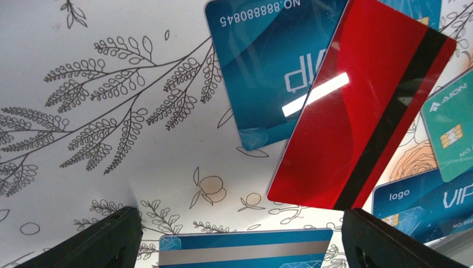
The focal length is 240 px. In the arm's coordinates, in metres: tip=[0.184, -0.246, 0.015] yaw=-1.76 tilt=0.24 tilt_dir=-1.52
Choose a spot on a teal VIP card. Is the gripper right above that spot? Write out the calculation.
Teal VIP card: pixel (447, 108)
Spot straight below the gripper: (236, 204)
Error right in the image ≈ 0.098 m
Error up in the image ≈ 0.036 m
Image right, in the arm's axes = (cos(yaw), sin(yaw)) = (cos(-1.76), sin(-1.76)) = (-0.188, -0.982)
Image up, in the arm's axes = (-sin(yaw), cos(yaw)) = (0.982, -0.188)
Move = error right × image right + error up × image up = 0.098 × (-0.188, -0.982) + 0.036 × (0.982, -0.188) = (0.017, -0.103) m
Target = tip + move = (0.184, -0.246) + (0.017, -0.103) = (0.201, -0.349) m
Distance to move = √(0.017² + (-0.103)²) = 0.104 m
Lined up (within 0.02 m)? 0.104 ≥ 0.02, so no
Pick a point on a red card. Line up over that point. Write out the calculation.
Red card: pixel (388, 56)
Spot straight below the gripper: (236, 204)
Error right in the image ≈ 0.061 m
Error up in the image ≈ 0.060 m
Image right, in the arm's axes = (cos(yaw), sin(yaw)) = (cos(-1.76), sin(-1.76)) = (-0.188, -0.982)
Image up, in the arm's axes = (-sin(yaw), cos(yaw)) = (0.982, -0.188)
Move = error right × image right + error up × image up = 0.061 × (-0.188, -0.982) + 0.060 × (0.982, -0.188) = (0.047, -0.071) m
Target = tip + move = (0.184, -0.246) + (0.047, -0.071) = (0.231, -0.317) m
Distance to move = √(0.047² + (-0.071)²) = 0.085 m
Lined up before moving (within 0.02 m)? 0.085 ≥ 0.02, so no
